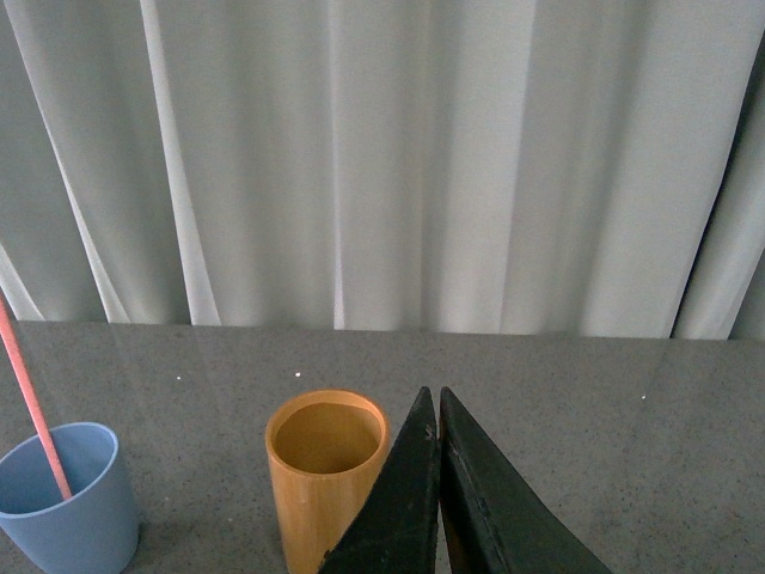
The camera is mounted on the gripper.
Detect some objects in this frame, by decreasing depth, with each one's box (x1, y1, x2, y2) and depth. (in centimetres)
- gray curtain: [0, 0, 765, 338]; 54.2 cm
- orange cup: [265, 389, 390, 574]; 35.9 cm
- blue cup: [0, 422, 139, 574]; 31.6 cm

